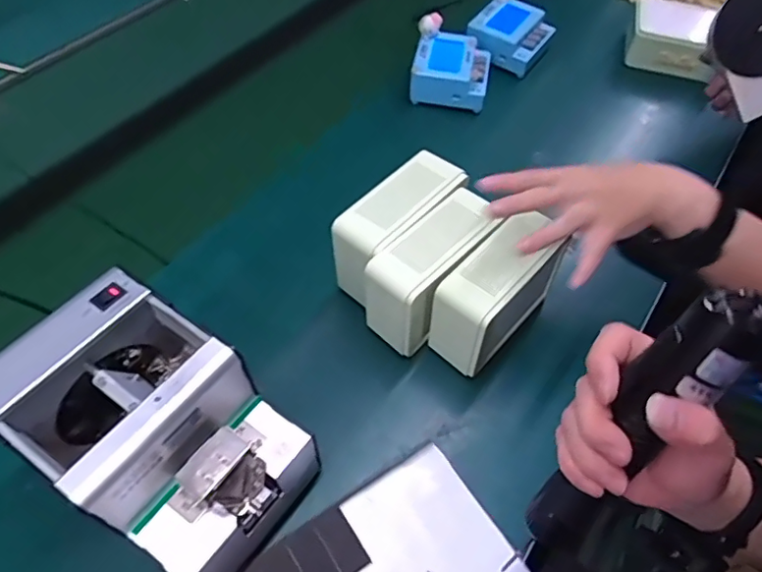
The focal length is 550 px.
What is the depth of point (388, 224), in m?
0.51
